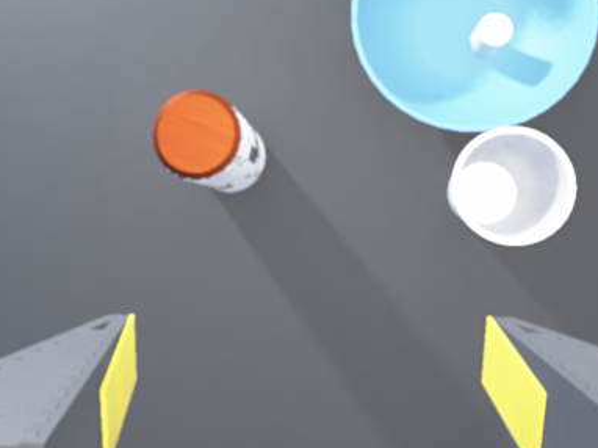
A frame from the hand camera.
Q1. How far ahead of your fingertips is the cylinder at (490, 36), counting only the way the gripper faces in m? Return JSON.
A1. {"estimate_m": 0.372}

Q2. Report the distance the cup lies ahead of the fingertips along the gripper's heading. (Unit: m) Return JSON.
A2. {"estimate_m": 0.375}

Q3. Does the TCP fall short of the can at (207, 141) after 0.2 m along its heading? Return JSON.
A3. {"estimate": true}

Q4. How far should the hand move laterally to line up with the cylinder at (490, 36) in m? Return JSON. Use signs: + is right.
A4. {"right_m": 0.148}

